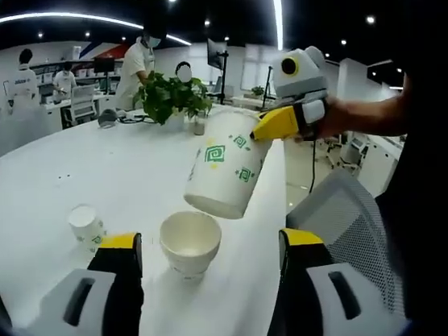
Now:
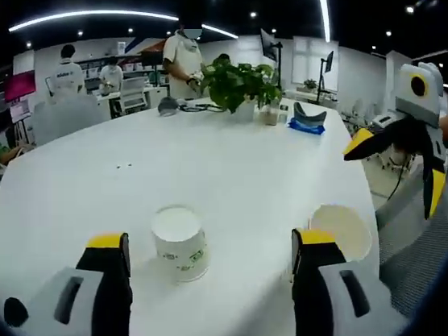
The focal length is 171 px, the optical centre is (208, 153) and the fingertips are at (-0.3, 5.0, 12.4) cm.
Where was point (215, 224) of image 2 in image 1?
[127, 225]
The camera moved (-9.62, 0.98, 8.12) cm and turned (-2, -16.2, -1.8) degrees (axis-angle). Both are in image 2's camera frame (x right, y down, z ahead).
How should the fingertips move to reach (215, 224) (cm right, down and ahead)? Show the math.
Match in image 1: (127, 225)
Lens distortion: too large to triangulate
Depth ≈ 26.3 cm
Right of the camera ≈ 1.1 cm
Down from the camera ≈ 11.6 cm
Offset = (right, down, depth) - fingertips = (1.1, 11.6, 26.3) - (-0.3, 5.0, 12.4) = (1.4, 6.6, 13.9) cm
Would closing now pinch that exact spot? no
